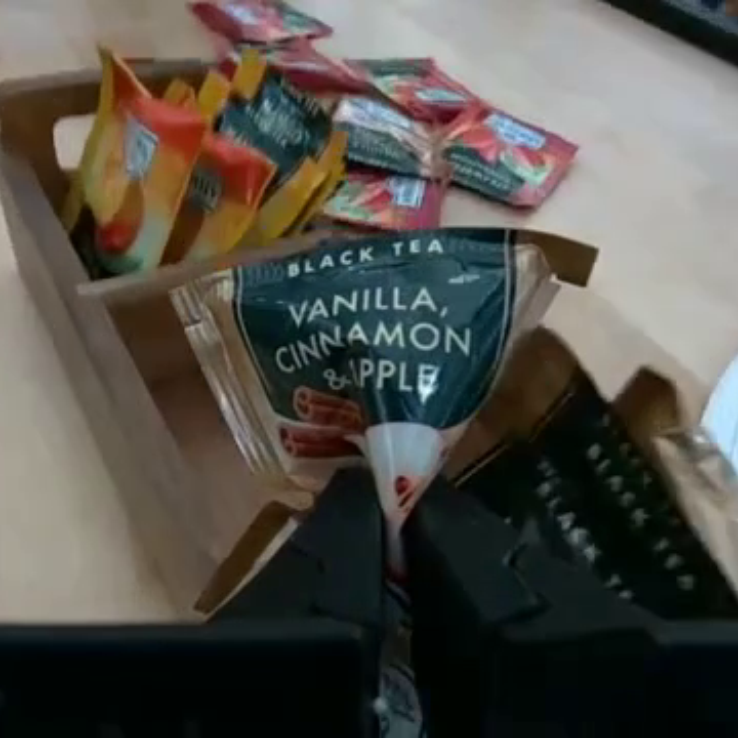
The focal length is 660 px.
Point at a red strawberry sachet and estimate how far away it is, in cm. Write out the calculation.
Position in the image: (509, 156)
Endpoints: (441, 131), (558, 181)
Span in the image = sqrt((558 - 441)^2 + (181 - 131)^2) = 127 px
Real span ≈ 6.4 cm
Depth = focal length * real span / span in the image = 660 * 6.4 / 127 = 33.3 cm
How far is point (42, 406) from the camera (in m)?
0.195
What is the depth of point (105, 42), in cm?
37.8
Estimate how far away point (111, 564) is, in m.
0.165
